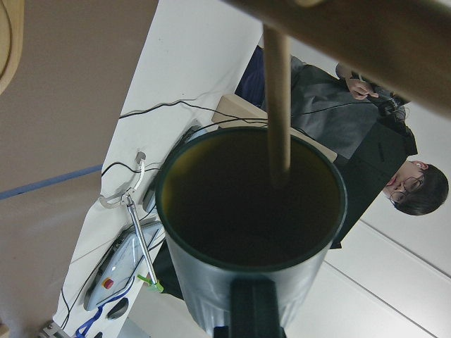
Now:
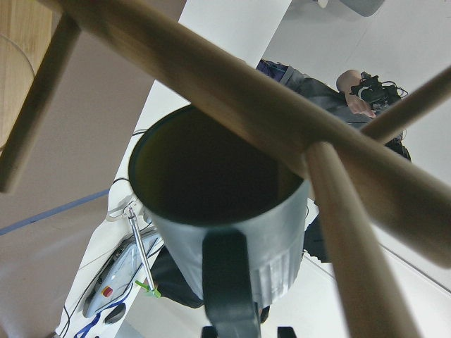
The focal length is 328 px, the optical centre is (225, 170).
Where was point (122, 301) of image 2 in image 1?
[125, 295]
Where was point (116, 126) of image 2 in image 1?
[105, 95]
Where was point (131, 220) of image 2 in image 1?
[129, 207]
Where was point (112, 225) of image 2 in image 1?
[110, 214]
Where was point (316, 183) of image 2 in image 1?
on the gripper
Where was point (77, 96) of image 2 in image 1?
[59, 54]
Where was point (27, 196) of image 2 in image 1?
[11, 162]
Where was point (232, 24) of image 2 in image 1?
out of view
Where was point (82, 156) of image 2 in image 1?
[69, 124]
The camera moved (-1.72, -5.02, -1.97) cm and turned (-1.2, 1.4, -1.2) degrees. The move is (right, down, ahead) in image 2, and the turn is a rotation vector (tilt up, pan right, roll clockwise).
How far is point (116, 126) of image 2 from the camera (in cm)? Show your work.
Same point in image 1: (105, 95)
Lens distortion: small
Without the rotation = (105, 95) rotated by (1.2, -1.4, 1.2) degrees = (97, 84)
Shift in y = 84 - 126 = -42 px
Pixels from centre = 84 - 170 = -86 px
Depth = (focal length * move down - pixels from centre * move ahead) / shift = (328 * (-5.02) - (-86) * (-1.97)) / (-42) = (-1646.56 - 169.42) / (-42) = -1815.98 / (-42) = 43.2 cm
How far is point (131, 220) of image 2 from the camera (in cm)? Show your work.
Same point in image 1: (129, 207)
Lens distortion: small
Without the rotation = (129, 207) rotated by (1.2, -1.4, 1.2) degrees = (120, 198)
Shift in y = 198 - 220 = -22 px
Pixels from centre = 198 - 170 = 28 px
Depth = (focal length * move down - pixels from centre * move ahead) / shift = (328 * (-5.02) - 28 * (-1.97)) / (-22) = (-1646.56 - (-55.16)) / (-22) = -1591.4 / (-22) = 72.3 cm
